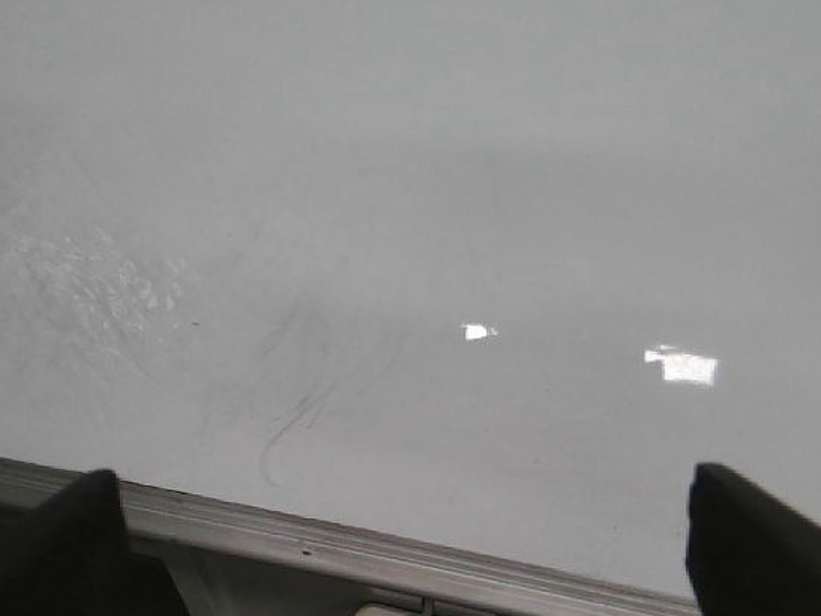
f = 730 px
> I need to know whether the board at x=452, y=154 is less than 8 cm from the hand's fingertips.
No
